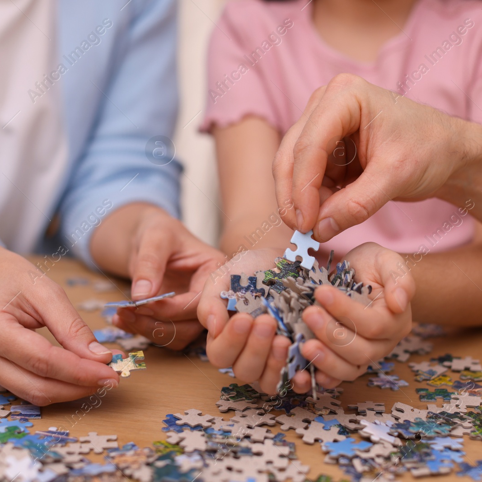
### For the log: distance between the rolled-up sleeve cuff at x=111, y=202 and the spot at x=363, y=326, in m?
0.274

### So how far away from us is the rolled-up sleeve cuff at x=111, y=202 in this picture, in m?
0.523

### Tell me the distance from the viewpoint to the spot at x=363, y=326. Report lengths in m.
0.297

